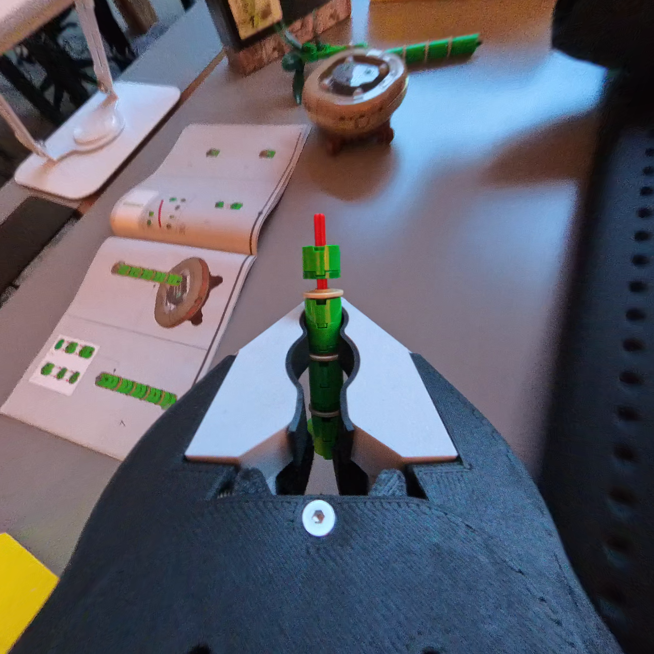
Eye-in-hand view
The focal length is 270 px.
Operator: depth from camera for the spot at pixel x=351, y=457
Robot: approximately 0.075 meters
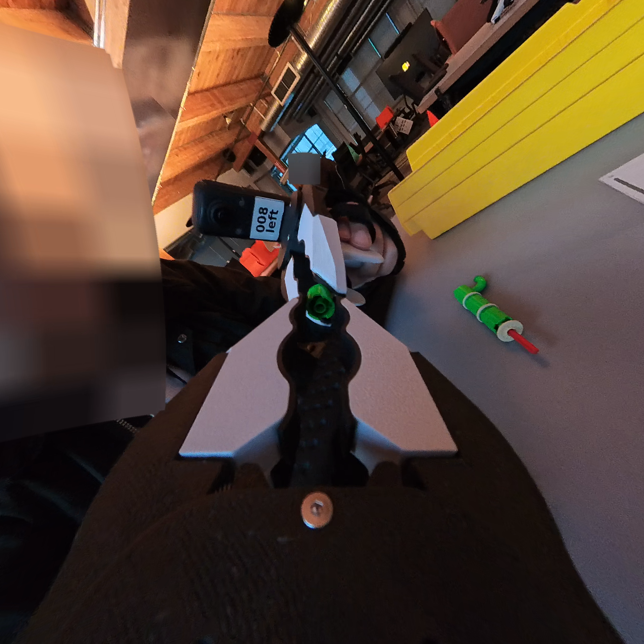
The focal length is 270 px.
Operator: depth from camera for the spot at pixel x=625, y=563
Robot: approximately 0.104 meters
